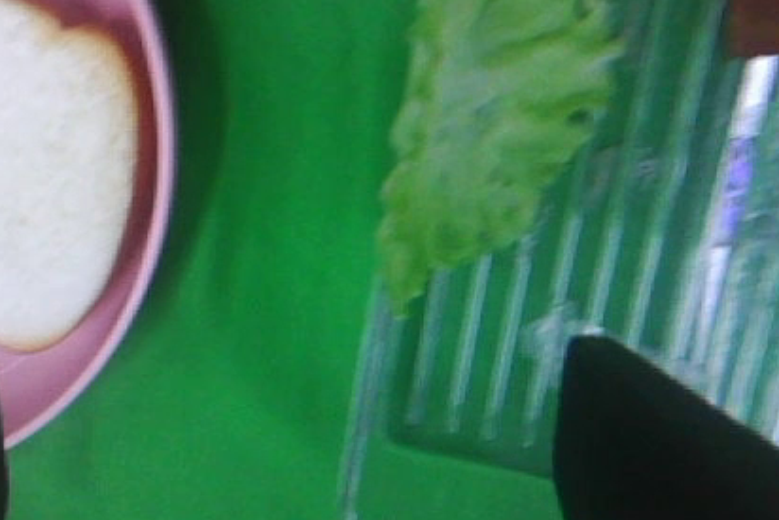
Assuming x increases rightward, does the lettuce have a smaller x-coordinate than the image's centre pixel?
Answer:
no
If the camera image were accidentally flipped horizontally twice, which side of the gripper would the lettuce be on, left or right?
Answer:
right
